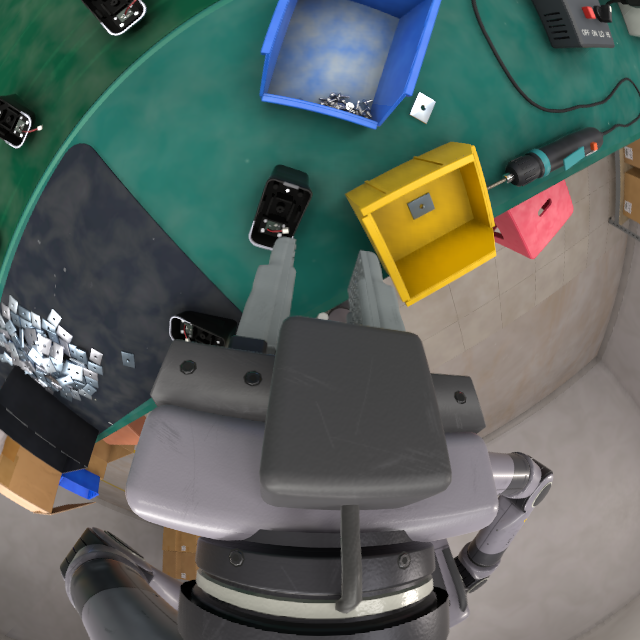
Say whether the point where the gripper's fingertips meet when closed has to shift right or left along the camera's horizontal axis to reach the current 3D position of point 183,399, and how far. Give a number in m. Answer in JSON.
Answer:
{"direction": "left", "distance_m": 0.035}

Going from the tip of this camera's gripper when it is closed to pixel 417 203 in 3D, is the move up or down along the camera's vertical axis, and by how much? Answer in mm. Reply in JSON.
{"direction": "up", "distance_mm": 84}

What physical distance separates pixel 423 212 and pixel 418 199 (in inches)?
0.61

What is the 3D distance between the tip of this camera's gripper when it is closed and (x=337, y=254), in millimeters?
128

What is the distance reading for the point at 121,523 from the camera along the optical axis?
9.197 ft

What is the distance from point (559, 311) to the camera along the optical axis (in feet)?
5.08

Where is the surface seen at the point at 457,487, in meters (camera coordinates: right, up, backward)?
(0.034, -0.041, -0.054)

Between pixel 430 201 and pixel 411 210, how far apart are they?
0.02 m

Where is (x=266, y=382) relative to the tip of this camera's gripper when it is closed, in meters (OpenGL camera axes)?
(-0.016, -0.047, 0.086)

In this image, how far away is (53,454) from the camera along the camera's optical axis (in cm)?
36.7

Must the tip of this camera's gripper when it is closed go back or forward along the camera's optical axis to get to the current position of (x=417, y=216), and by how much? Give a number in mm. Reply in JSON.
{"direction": "forward", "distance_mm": 101}

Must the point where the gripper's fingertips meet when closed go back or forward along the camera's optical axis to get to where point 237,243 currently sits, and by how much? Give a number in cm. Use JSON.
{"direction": "forward", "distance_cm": 9.9}

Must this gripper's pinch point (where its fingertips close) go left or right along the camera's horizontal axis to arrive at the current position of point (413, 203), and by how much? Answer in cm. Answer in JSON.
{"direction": "right", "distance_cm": 9.0}

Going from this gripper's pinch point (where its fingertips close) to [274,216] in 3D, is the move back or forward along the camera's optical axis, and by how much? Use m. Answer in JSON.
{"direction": "forward", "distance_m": 0.075}

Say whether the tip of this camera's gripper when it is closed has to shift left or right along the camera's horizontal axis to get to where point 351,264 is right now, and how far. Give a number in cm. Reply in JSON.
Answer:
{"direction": "right", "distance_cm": 3.1}

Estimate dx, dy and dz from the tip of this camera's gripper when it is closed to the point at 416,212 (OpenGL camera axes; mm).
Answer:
(95, 76, -98)

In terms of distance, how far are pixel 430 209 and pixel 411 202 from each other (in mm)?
24

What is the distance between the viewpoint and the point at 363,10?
12.8cm

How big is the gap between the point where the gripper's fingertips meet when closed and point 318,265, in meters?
0.13

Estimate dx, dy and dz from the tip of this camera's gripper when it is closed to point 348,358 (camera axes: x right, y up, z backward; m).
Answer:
(0.003, -0.038, 0.104)
